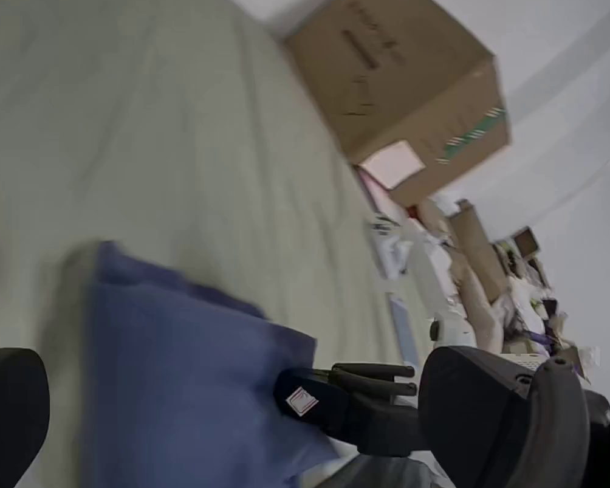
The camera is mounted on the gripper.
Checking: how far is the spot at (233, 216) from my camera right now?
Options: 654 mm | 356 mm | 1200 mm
356 mm
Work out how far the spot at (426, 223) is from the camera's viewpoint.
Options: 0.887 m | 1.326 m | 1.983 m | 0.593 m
1.326 m
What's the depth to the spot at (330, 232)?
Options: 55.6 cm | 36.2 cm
55.6 cm
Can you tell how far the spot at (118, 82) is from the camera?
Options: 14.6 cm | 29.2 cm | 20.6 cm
29.2 cm
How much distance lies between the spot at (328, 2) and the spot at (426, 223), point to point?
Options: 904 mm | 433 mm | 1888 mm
904 mm
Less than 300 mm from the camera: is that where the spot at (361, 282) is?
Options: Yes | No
No
